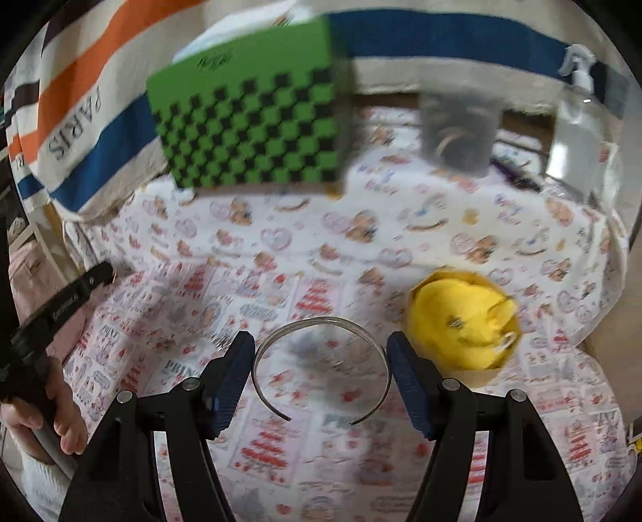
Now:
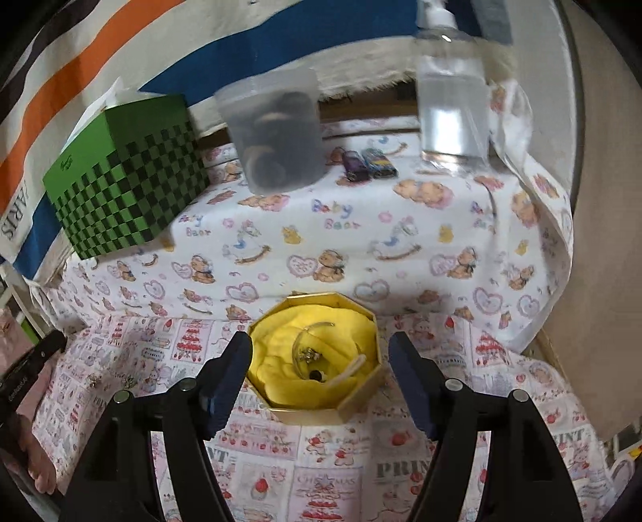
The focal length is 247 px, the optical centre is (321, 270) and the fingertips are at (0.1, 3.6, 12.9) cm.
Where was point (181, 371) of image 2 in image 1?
[307, 333]
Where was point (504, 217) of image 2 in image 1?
[596, 242]
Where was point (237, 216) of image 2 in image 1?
[435, 186]
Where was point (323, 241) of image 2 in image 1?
[490, 228]
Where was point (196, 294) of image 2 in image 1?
[336, 251]
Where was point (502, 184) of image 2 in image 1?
[599, 219]
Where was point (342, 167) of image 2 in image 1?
[495, 168]
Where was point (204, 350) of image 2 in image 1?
[336, 313]
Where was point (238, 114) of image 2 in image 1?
[450, 95]
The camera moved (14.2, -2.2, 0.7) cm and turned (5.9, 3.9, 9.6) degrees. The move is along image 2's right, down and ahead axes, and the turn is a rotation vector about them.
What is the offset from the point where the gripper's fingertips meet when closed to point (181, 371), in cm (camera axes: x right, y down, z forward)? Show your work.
Same point in image 1: (307, 333)
Lens distortion: too large to triangulate
Depth by eye ~ 23.4 cm
Right of the camera ~ -16.1 cm
Down from the camera ~ 11.6 cm
Offset = (right, down, depth) - fingertips = (-16.1, 11.6, 23.4) - (0.1, 3.6, 12.9) = (-16.2, 8.0, 10.5) cm
If I closed now, would that point be between the fingertips? no
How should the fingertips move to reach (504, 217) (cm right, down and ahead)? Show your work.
Same point in image 1: (596, 242)
Lens distortion: too large to triangulate
Depth by eye ~ 16.3 cm
Right of the camera ~ 15.5 cm
Down from the camera ~ -4.5 cm
Offset = (right, down, depth) - fingertips = (15.5, -4.5, 16.3) - (0.1, 3.6, 12.9) = (15.4, -8.1, 3.4) cm
If I closed now, would that point be between the fingertips? no
